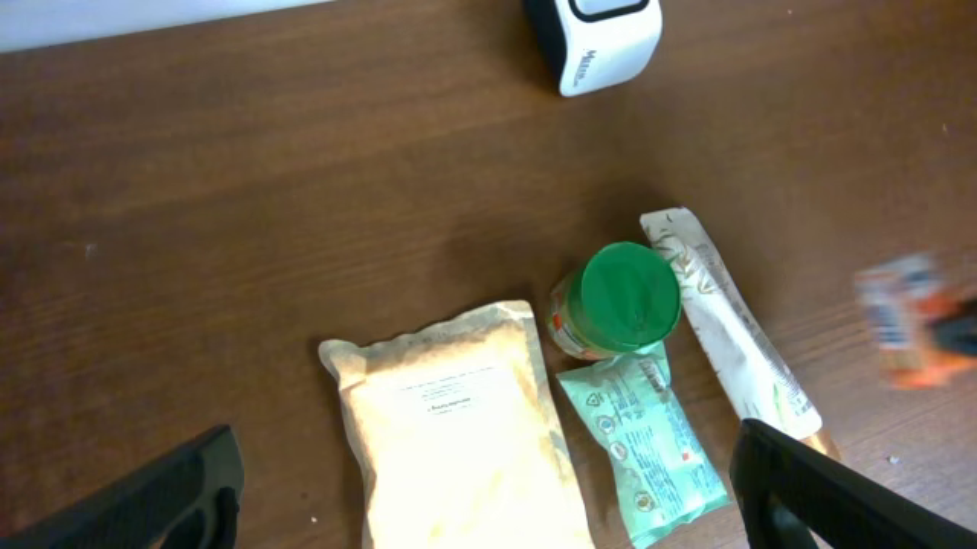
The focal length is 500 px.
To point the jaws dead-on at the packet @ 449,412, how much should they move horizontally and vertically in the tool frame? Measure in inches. 1.0 in to the left; 6.0 in down
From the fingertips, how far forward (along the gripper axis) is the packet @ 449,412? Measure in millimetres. around 181 mm
